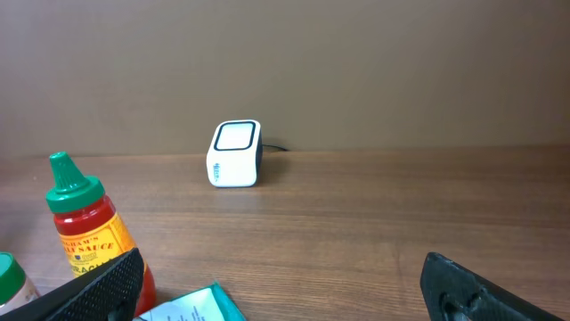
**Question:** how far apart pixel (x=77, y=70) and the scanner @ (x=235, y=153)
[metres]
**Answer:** roughly 0.436 metres

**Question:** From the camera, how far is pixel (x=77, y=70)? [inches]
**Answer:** Its depth is about 25.0 inches.

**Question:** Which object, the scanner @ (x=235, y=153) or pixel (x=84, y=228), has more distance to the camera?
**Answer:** The farther one is the scanner @ (x=235, y=153).

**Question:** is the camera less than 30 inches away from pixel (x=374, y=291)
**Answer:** yes

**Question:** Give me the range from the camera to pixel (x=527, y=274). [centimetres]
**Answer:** Around 30.1 centimetres.

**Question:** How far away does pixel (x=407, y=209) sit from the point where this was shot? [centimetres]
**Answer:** 41.7 centimetres or so.

